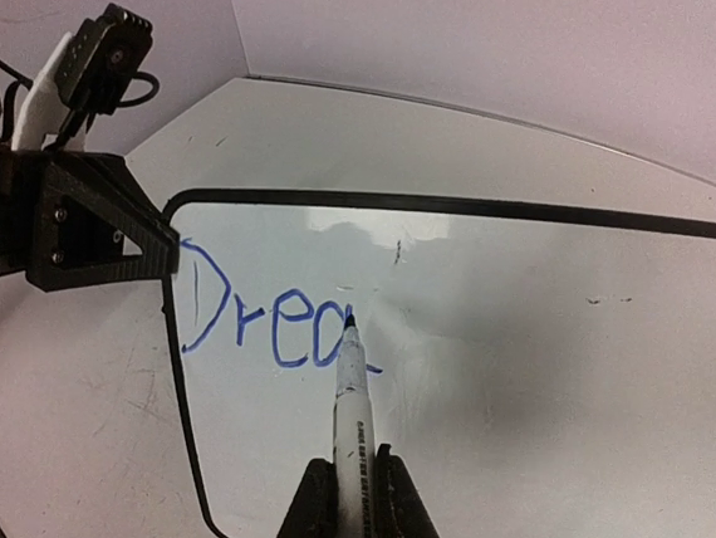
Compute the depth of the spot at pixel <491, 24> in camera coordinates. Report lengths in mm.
Roughly 495 millimetres.

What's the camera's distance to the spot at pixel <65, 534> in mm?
Roughly 242 millimetres.

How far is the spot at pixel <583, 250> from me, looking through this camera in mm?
Roughly 147 millimetres.

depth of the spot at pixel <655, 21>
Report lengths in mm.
Roughly 368 millimetres.

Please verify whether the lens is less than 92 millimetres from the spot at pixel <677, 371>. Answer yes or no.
No.

